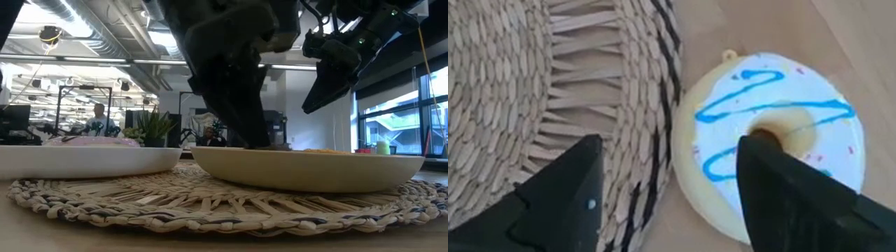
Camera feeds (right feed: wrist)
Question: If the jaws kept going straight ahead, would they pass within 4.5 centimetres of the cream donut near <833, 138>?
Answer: Nope.

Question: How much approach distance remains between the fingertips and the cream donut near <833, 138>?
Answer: 2.9 inches.

